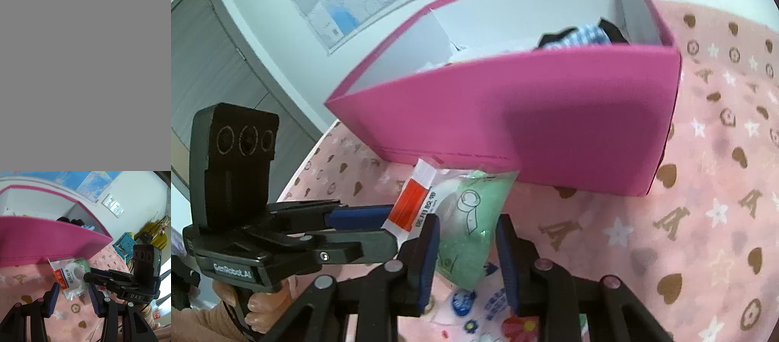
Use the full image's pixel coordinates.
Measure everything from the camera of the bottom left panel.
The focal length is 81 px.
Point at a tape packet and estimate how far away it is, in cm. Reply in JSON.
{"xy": [71, 277], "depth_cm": 14.0}
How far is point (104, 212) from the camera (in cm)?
42.0
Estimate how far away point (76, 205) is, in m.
0.28
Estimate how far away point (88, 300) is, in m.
0.15
